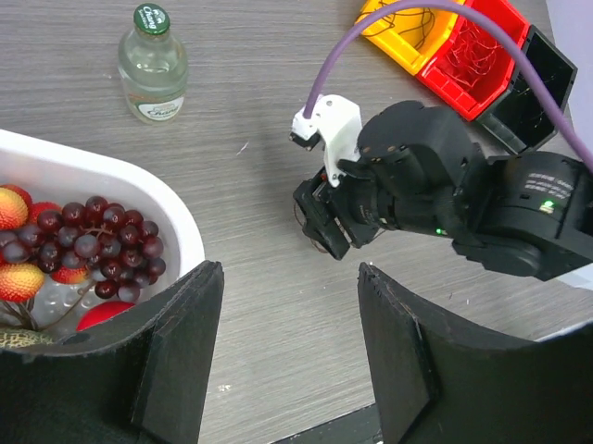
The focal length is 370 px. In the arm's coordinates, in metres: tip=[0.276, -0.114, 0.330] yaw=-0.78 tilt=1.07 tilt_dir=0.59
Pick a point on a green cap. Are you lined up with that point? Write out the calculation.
Green cap: pixel (151, 18)
Spot straight below the gripper: (204, 276)
Error right in the image ≈ -0.068 m
Error up in the image ≈ 0.200 m
Image right, in the arm's axes = (cos(yaw), sin(yaw)) = (cos(-0.78), sin(-0.78)) = (0.711, -0.703)
Image up, in the arm's axes = (-sin(yaw), cos(yaw)) = (0.703, 0.711)
Move = error right × image right + error up × image up = -0.068 × (0.711, -0.703) + 0.200 × (0.703, 0.711) = (0.092, 0.190) m
Goal = tip + move = (0.276, -0.114) + (0.092, 0.190) = (0.368, 0.076) m
Length of the move = √(0.092² + 0.190²) = 0.211 m
Lined up (within 0.02 m)? 0.211 ≥ 0.02, so no
